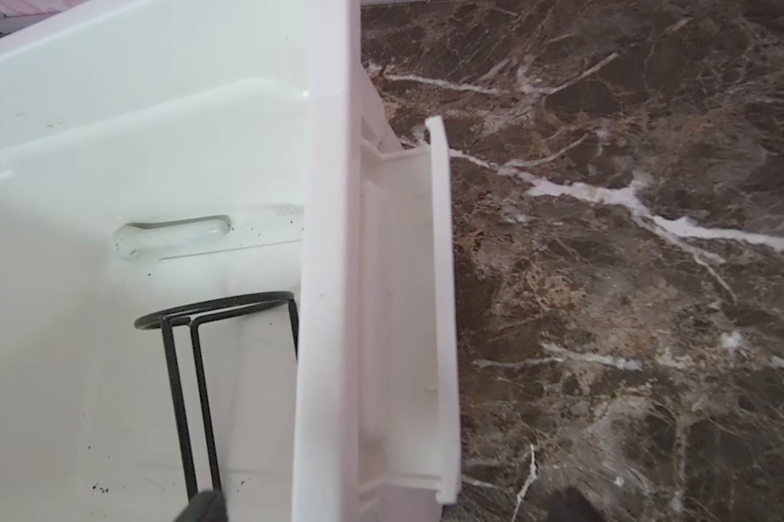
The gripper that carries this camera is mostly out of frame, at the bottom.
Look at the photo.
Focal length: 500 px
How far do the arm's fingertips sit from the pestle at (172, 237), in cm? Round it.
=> 32 cm
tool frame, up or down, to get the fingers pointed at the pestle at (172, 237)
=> down
